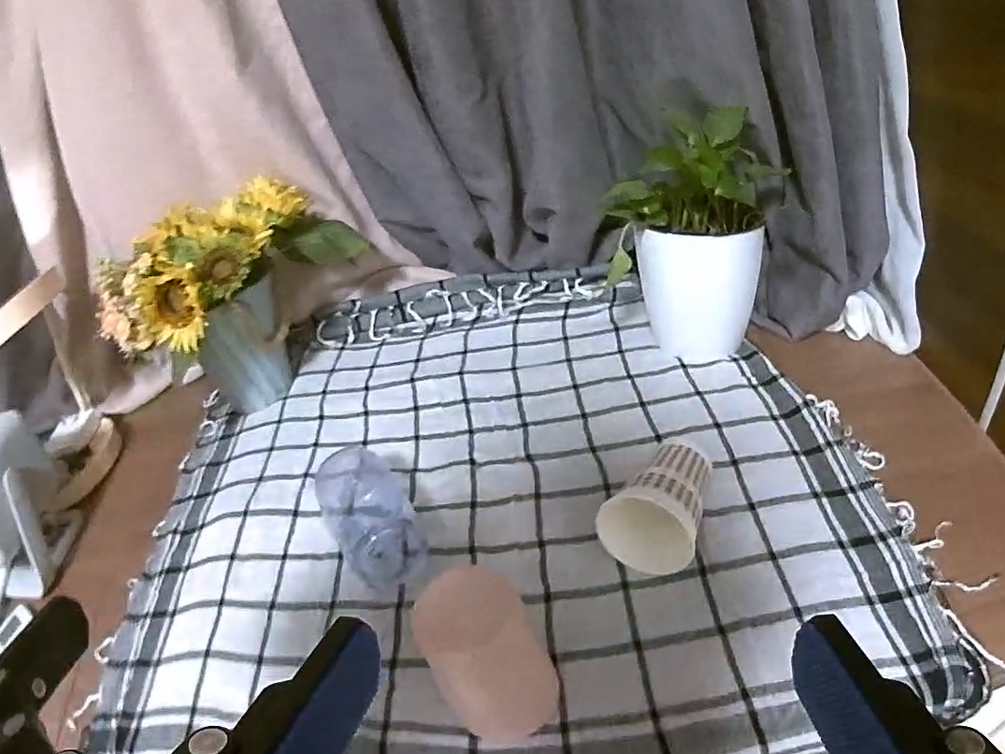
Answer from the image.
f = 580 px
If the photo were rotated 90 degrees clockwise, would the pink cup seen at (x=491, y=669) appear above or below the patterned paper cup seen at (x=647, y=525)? Above.
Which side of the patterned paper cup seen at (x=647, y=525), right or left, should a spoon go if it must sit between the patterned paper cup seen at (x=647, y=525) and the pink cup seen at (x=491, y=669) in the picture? Left.
